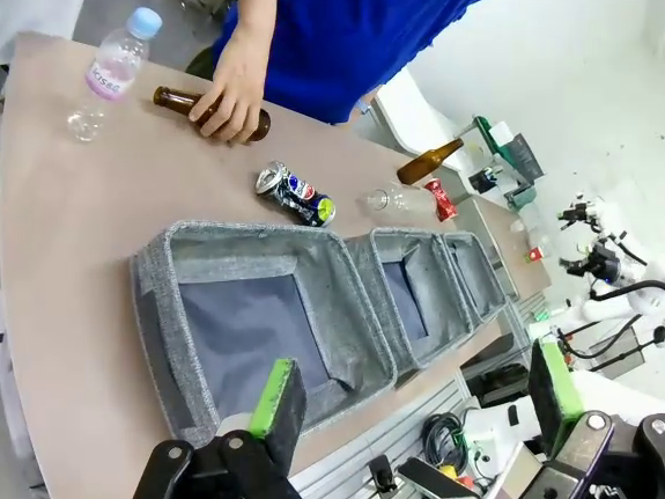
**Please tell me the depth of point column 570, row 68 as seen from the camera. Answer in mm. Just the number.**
2759

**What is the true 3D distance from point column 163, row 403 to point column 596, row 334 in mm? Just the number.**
2535

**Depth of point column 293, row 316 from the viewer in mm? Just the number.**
546

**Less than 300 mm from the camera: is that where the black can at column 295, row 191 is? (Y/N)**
N

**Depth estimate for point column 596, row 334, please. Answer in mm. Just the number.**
2151

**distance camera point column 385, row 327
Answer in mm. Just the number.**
578

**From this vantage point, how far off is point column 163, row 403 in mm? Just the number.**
354

